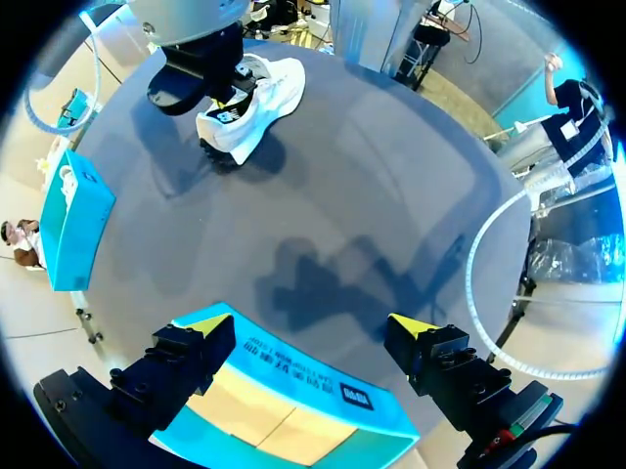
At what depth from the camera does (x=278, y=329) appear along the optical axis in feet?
1.04

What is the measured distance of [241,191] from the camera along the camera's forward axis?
346 mm

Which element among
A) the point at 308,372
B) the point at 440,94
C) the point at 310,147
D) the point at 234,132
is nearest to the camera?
the point at 308,372

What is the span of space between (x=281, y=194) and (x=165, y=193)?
252mm

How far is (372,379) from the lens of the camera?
0.30m

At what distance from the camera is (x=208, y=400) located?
288mm

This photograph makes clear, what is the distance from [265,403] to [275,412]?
31 mm

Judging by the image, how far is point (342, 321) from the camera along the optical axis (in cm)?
31.9

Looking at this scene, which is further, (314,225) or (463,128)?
(463,128)

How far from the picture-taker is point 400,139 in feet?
1.19

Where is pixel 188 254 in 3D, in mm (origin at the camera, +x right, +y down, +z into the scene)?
(-225, 28, 331)

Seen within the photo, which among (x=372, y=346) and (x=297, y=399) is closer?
(x=297, y=399)

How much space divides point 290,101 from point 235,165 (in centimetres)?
17.1

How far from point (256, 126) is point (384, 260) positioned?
325 mm

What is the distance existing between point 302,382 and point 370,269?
20.5 cm

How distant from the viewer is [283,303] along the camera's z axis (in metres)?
0.32

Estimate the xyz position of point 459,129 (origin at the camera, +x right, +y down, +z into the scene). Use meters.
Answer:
(0.377, -0.281, 0.371)

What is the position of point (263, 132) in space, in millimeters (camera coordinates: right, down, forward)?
(-92, -207, 354)

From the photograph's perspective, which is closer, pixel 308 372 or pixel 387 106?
pixel 308 372

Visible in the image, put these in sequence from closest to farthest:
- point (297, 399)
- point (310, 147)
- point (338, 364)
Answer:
1. point (297, 399)
2. point (338, 364)
3. point (310, 147)

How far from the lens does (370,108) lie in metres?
0.37

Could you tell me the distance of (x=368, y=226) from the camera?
34.0 centimetres

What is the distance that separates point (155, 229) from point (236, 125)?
264mm
